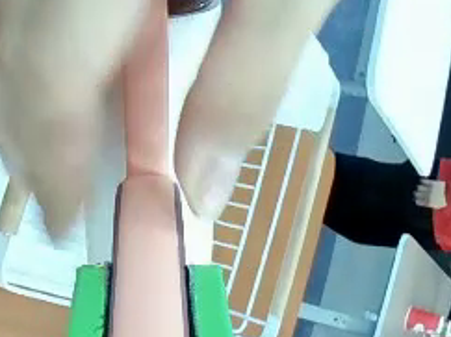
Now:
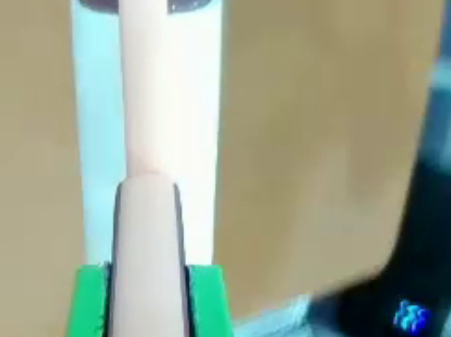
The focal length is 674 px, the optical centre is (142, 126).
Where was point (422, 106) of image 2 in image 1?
[292, 325]
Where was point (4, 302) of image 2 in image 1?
out of view
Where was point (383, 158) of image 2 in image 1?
out of view
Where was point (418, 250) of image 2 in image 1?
out of view
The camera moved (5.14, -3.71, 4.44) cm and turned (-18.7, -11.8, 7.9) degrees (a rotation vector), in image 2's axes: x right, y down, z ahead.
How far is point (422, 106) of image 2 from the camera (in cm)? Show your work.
Match in image 1: (292, 325)
Lens distortion: too large to triangulate
Depth by eye ≈ 99.6 cm
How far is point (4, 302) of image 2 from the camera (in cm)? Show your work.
Match in image 1: out of view, so can't triangulate
Depth by eye ≈ 52.1 cm
